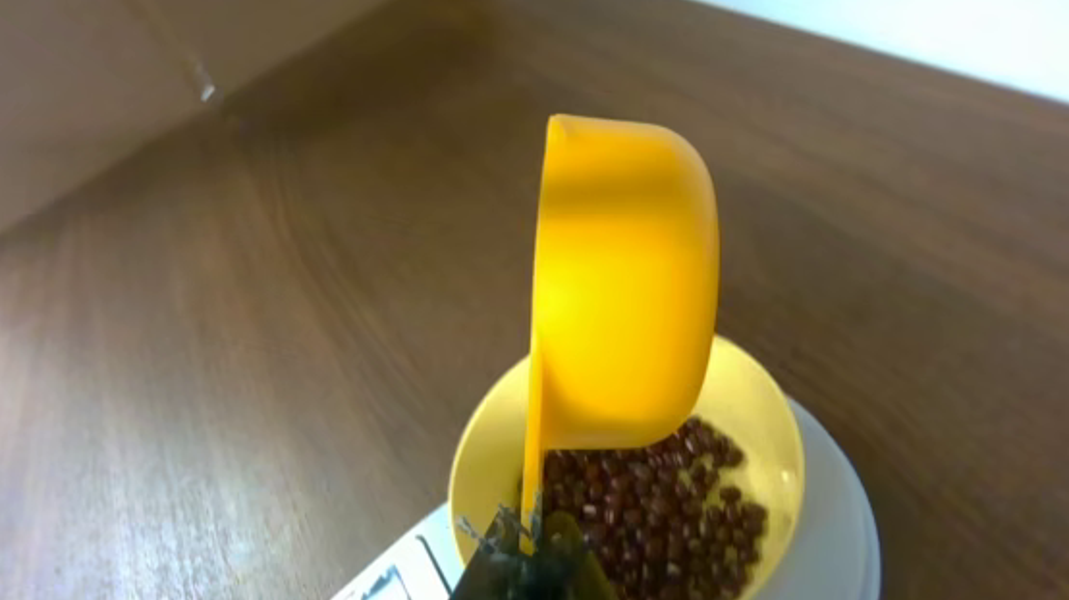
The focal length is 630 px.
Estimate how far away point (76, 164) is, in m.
0.755
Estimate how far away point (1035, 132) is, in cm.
35.1
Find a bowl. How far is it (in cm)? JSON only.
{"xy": [743, 404], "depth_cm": 22.8}
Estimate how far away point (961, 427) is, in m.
0.263
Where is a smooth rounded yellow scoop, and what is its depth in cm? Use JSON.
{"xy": [628, 238], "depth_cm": 10.3}
